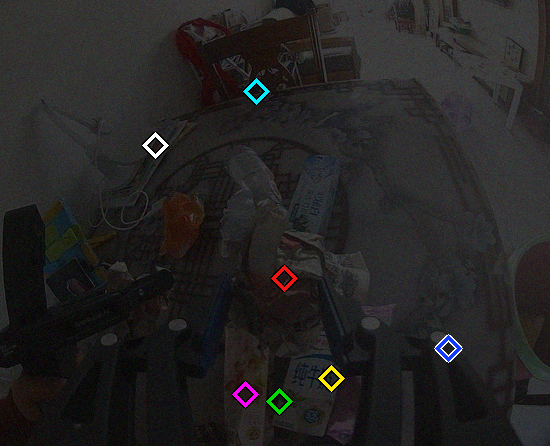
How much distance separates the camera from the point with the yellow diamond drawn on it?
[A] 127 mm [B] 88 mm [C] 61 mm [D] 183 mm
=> [D]
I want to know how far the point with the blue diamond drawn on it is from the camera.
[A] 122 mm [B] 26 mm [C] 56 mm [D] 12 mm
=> [C]
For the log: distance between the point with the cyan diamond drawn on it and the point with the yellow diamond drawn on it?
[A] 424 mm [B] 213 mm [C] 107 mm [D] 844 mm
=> [D]
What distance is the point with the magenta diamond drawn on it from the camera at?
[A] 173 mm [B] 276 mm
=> [A]
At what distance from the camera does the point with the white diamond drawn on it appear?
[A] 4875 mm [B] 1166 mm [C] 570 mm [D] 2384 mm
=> [C]
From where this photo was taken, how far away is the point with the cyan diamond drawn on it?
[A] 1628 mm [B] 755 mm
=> [B]
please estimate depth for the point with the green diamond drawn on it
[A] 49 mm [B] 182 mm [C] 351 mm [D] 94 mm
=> [B]
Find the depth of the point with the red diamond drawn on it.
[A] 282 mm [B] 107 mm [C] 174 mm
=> [B]
